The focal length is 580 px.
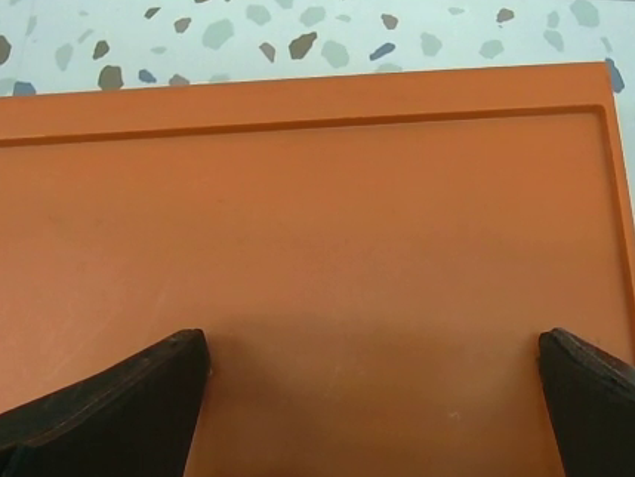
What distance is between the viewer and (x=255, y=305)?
15.5 cm

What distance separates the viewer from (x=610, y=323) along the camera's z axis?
0.140m

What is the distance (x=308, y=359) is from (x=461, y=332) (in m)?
0.040

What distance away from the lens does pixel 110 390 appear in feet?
0.347

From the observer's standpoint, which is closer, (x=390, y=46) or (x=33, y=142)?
(x=33, y=142)

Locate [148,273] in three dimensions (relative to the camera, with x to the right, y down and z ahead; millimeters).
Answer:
(-45, 10, 162)

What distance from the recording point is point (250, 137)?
169 millimetres

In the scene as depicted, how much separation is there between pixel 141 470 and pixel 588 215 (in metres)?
0.122

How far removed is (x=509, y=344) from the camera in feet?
0.467

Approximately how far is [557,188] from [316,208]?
0.065 m

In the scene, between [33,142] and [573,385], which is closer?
[573,385]

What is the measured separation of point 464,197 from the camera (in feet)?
0.509

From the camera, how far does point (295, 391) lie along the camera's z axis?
0.147m

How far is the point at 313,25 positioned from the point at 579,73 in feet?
0.713

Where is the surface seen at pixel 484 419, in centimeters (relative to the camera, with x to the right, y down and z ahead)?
(4.1, 4.5, 13.8)

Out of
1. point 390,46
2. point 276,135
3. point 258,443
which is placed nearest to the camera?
point 258,443

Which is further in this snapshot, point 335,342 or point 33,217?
point 33,217

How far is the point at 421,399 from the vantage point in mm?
142

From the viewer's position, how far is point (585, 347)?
4.68 inches

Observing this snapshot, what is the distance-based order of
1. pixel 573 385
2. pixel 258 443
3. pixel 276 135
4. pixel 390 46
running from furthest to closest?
pixel 390 46 → pixel 276 135 → pixel 258 443 → pixel 573 385

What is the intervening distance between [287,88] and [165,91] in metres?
0.035

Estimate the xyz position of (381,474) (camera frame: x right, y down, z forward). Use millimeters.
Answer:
(16, 58, 139)

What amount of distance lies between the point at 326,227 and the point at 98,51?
10.15 inches
